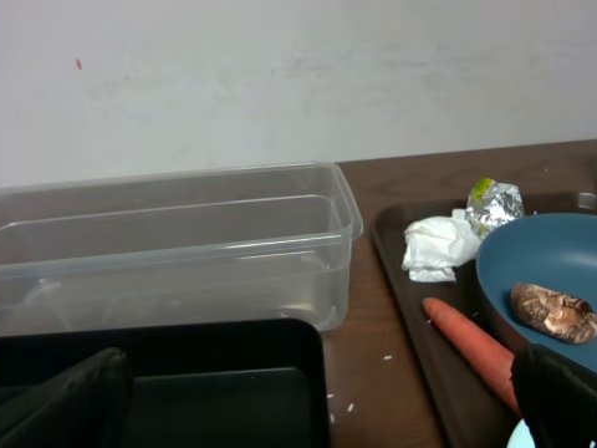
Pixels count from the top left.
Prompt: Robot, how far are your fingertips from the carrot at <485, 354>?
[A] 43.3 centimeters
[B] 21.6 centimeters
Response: B

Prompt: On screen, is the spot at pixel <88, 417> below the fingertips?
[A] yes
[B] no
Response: A

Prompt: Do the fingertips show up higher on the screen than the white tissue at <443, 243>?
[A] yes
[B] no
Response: B

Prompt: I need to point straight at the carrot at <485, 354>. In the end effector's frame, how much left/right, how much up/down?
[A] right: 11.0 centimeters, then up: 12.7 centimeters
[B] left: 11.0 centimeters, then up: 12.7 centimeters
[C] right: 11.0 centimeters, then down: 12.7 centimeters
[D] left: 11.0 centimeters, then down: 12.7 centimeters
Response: C

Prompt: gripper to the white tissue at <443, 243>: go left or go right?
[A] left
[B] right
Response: B

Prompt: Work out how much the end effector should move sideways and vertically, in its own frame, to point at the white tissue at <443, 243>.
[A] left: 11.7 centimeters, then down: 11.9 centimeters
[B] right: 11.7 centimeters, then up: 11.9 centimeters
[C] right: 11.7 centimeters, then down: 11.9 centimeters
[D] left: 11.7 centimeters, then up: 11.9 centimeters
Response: C

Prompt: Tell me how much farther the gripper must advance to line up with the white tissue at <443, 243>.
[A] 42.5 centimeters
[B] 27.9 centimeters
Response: B

